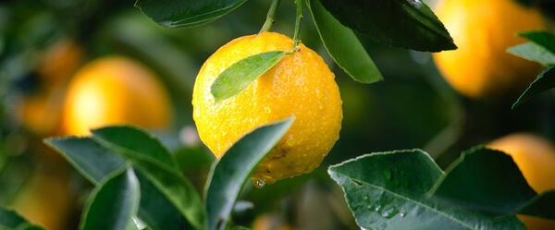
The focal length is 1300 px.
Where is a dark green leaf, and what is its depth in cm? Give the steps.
Location: (485, 183)
Edge pixels: (437, 180), (535, 192)
Apparent size = √((535 − 437)² + (192 − 180)²) = 99 px
Actual size ≈ 4.0 cm
Distance from the camera = focal length × actual size ÷ apparent size = 1300 × 4.0 ÷ 99 = 52.5 cm
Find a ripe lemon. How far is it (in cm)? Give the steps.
Location: (272, 104)
Edge pixels: (198, 75), (339, 132)
Apparent size = √((339 − 198)² + (132 − 75)²) = 152 px
Actual size ≈ 6.4 cm
Distance from the camera = focal length × actual size ÷ apparent size = 1300 × 6.4 ÷ 152 = 54.7 cm
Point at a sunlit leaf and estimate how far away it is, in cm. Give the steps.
Location: (243, 74)
Edge pixels: (212, 94), (282, 51)
Apparent size = √((282 − 212)² + (94 − 51)²) = 82 px
Actual size ≈ 3.4 cm
Distance from the camera = focal length × actual size ÷ apparent size = 1300 × 3.4 ÷ 82 = 53.9 cm
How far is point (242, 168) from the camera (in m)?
0.535
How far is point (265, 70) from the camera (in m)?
0.534
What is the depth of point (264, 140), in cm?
52.2
